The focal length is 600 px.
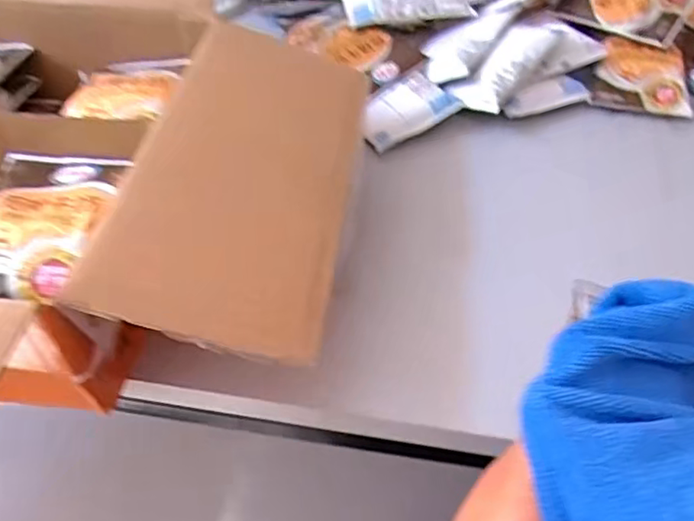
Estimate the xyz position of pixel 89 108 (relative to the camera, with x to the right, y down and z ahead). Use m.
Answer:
(-0.195, -0.115, 0.475)

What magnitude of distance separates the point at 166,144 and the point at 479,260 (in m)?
0.25

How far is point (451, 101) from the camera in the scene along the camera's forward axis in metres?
0.57

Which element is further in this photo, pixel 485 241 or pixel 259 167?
pixel 485 241

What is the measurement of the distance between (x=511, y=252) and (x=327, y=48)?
11.10 inches

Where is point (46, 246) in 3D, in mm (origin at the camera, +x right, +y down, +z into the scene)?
(-177, -8, 371)

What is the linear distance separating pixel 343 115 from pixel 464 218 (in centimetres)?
13.5

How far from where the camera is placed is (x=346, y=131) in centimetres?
46.1

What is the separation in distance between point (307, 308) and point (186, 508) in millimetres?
1145

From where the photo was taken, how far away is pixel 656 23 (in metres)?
0.62

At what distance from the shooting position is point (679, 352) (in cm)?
21.0

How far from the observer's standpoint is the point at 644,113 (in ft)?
1.96

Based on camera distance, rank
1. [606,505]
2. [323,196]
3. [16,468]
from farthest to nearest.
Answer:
1. [16,468]
2. [323,196]
3. [606,505]

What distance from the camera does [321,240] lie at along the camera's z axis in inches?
15.25

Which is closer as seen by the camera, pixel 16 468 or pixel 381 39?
pixel 381 39

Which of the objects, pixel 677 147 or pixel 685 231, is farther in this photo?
pixel 677 147

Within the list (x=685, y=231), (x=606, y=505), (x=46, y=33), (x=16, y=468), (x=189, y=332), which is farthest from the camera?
(x=16, y=468)

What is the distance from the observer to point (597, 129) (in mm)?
583

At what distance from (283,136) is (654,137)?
0.37 metres

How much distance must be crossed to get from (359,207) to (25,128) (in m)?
0.24

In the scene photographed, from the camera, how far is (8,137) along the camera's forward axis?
0.44 meters

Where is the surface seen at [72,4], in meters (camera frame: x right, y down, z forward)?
(-0.231, -0.216, 0.528)

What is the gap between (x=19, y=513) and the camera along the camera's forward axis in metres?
1.21
